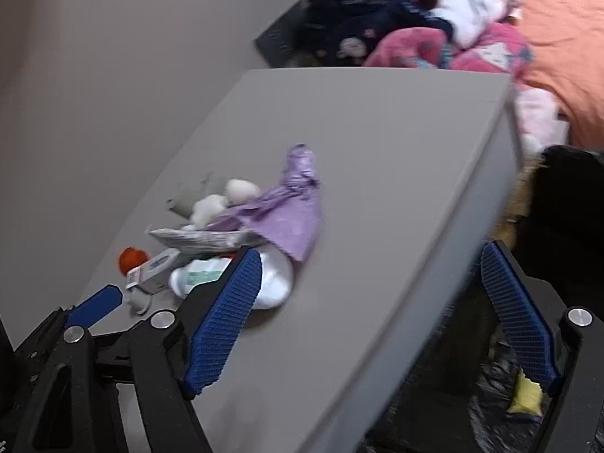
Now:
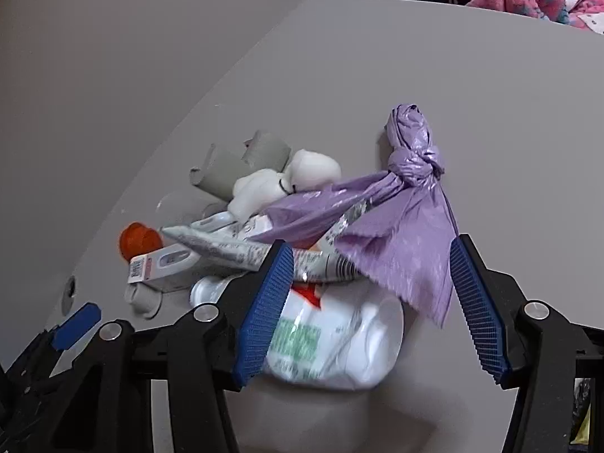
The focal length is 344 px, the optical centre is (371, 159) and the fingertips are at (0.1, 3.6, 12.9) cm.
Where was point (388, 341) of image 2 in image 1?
[280, 278]
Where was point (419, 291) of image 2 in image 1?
[296, 248]
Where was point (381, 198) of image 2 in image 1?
[277, 201]
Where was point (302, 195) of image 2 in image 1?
[234, 207]
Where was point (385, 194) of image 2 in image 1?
[279, 198]
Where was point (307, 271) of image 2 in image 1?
[232, 242]
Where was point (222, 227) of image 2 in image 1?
[187, 232]
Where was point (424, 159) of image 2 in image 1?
[303, 175]
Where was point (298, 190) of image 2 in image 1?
[232, 205]
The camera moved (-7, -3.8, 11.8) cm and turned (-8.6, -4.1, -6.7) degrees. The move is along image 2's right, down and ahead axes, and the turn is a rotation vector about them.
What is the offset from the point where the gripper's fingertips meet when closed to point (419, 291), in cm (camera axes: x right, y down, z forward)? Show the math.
In image 1: (296, 248)
Lens distortion: too large to triangulate
Estimated depth ≈ 13.0 cm
Right of the camera ≈ 1.9 cm
Down from the camera ≈ 5.3 cm
From the fingertips = (right, down, depth) - fingertips = (1.9, 5.3, 13.0) - (0.1, 3.6, 12.9) = (1.8, 1.7, 0.1) cm
Between the fingers? maybe
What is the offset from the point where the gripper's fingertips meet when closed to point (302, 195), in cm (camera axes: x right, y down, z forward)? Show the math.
In image 1: (234, 207)
Lens distortion: small
Without the rotation = (234, 207) rotated by (8.6, 4.1, 6.7) degrees = (261, 140)
Parallax in y = 140 - 195 = -55 px
Pixels from centre = 140 - 159 = -19 px
Depth = (focal length × move down - pixels from centre × move ahead) / parallax = (344 × (-3.8) - (-19) × 11.8) / (-55) = (-1307.2 - (-224.2)) / (-55) = -1083 / (-55) = 19.7 cm
Right of the camera = (x - centre x) × depth / focal length = (302 - 371) × 19.7 / 344 = -4.0 cm
Down from the camera = (y - centre y) × depth / focal length = (195 - 159) × 19.7 / 344 = 2.1 cm
From the fingertips = (right, down, depth) - fingertips = (-4.0, 2.1, 19.7) - (0.1, 3.6, 12.9) = (-4.1, -1.5, 6.8) cm
Between the fingers? no
